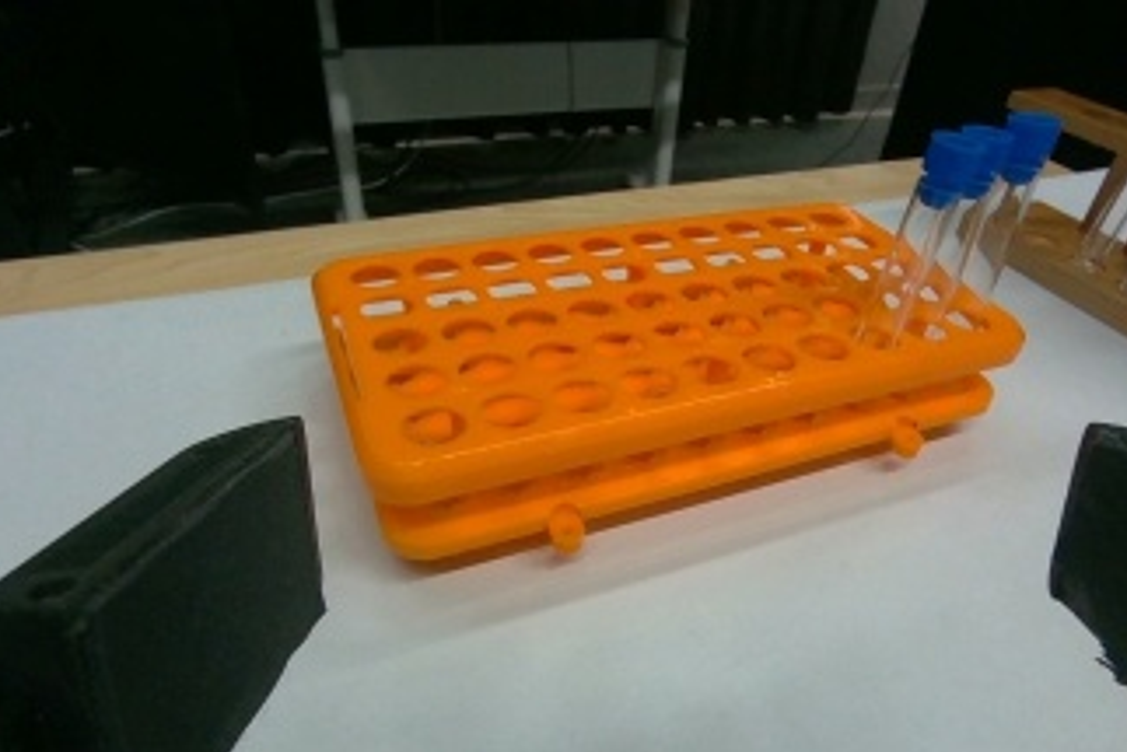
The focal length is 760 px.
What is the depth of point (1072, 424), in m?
0.322
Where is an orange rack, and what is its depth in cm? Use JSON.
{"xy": [589, 376], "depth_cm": 23.9}
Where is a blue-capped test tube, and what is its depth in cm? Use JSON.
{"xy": [950, 162], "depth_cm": 22.6}
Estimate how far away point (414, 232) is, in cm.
45.1
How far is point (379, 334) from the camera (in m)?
0.248
